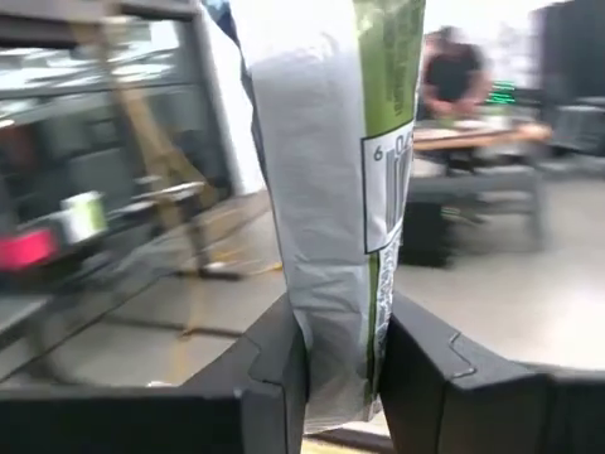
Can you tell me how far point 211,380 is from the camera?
58 mm

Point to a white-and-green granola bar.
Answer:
(329, 150)

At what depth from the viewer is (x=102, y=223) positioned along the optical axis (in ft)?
7.390

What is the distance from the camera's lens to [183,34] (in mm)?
4586

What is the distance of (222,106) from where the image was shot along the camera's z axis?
193.25 inches

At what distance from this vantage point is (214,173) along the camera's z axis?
499.2 cm

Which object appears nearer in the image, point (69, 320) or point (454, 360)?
point (454, 360)

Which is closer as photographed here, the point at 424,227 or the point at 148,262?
the point at 424,227

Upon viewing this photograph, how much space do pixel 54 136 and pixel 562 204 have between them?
445.3 centimetres

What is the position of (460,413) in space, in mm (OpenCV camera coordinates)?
(21, 25, 55)

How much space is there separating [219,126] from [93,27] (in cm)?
167.8

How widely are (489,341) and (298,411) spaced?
222.6 centimetres

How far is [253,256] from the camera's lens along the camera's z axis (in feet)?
11.704

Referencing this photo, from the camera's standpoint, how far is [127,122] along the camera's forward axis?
13.223ft

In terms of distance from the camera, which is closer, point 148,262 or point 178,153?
point 148,262

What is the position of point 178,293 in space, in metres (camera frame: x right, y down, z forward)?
(-0.967, 0.515, 3.159)

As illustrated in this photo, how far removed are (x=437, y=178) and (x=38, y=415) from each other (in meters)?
3.306

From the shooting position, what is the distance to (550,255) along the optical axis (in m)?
2.762
